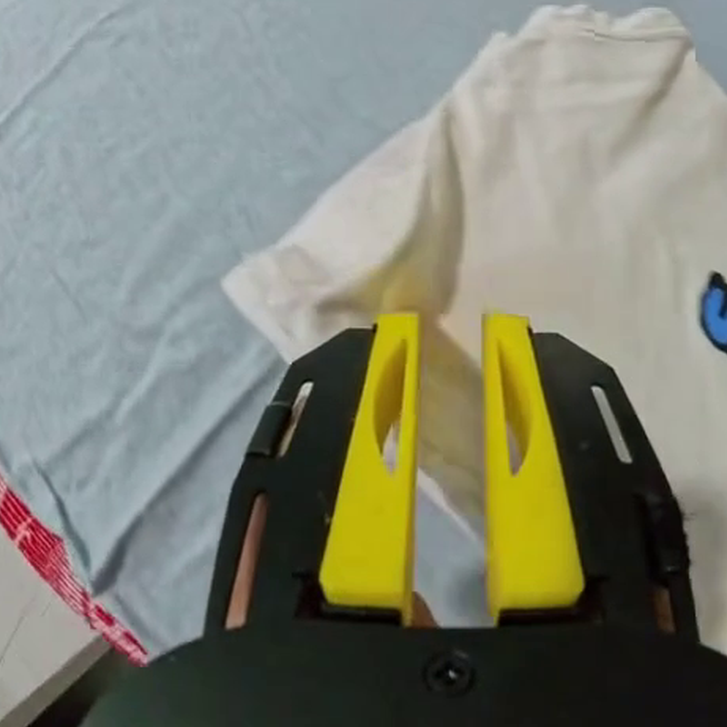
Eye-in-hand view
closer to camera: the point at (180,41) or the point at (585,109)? the point at (585,109)
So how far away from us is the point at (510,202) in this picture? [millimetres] 228 mm
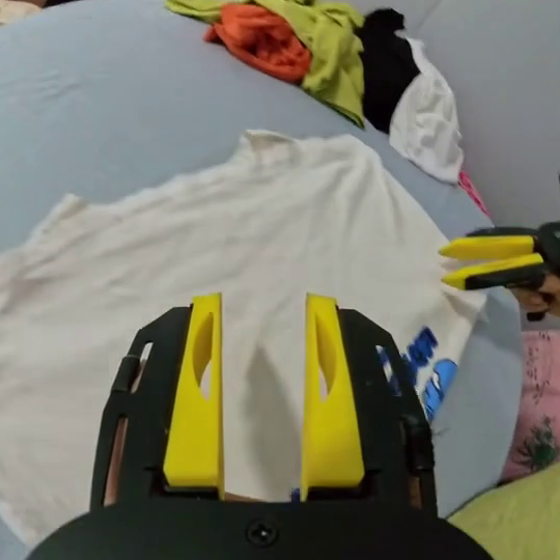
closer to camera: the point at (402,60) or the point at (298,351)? the point at (298,351)
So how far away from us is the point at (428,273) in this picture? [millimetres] 421 mm
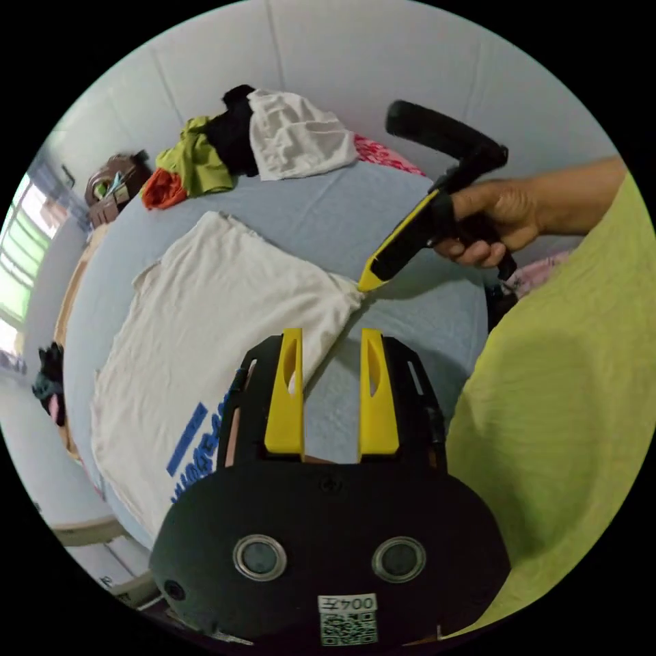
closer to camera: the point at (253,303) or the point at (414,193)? the point at (253,303)
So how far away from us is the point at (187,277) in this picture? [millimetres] 277 mm
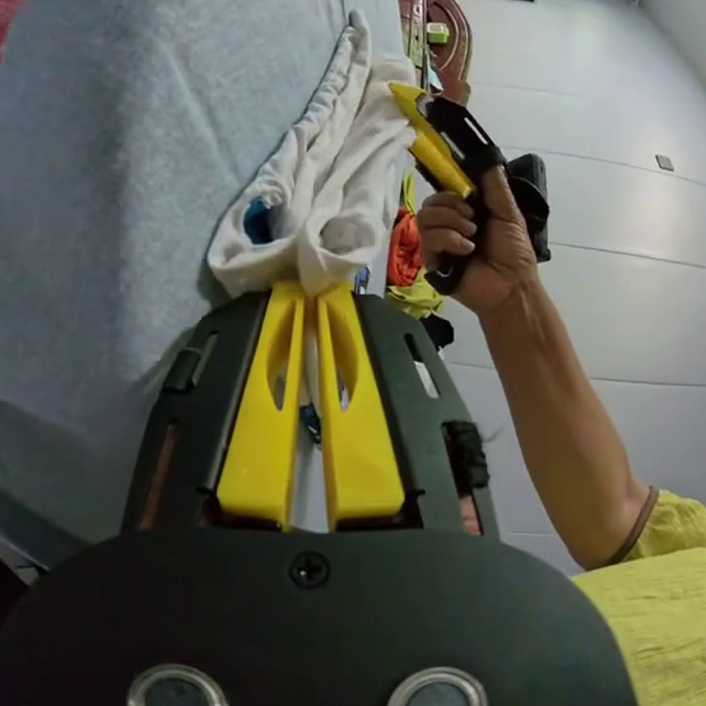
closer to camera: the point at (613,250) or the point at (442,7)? the point at (613,250)
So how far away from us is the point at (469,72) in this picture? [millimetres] 1907 mm
